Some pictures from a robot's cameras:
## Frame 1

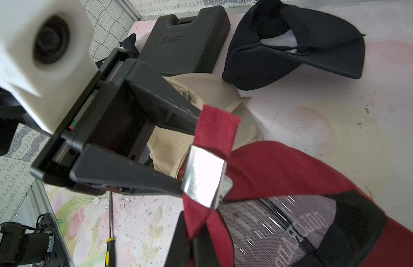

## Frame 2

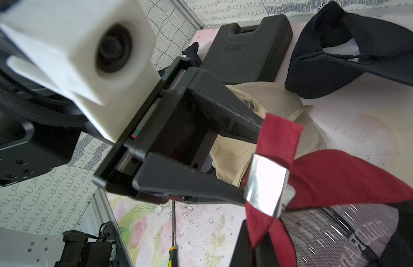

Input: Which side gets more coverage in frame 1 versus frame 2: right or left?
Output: right
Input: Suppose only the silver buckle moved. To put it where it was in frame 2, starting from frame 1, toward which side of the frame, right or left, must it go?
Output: right
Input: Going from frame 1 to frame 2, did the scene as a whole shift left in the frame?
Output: no
